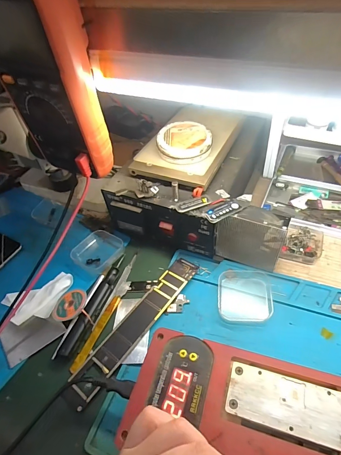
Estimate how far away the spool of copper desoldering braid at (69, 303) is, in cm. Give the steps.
Opposite edges: (79, 289), (60, 321)
Physical size ≈ 4.7 cm
Size in pixels = √((79 - 60)² + (321 - 289)²) = 37 px
Focal length ≈ 280 px
Depth = focal length · physical size / size in pixels = 280 · 4.7 / 37 = 35.6 cm
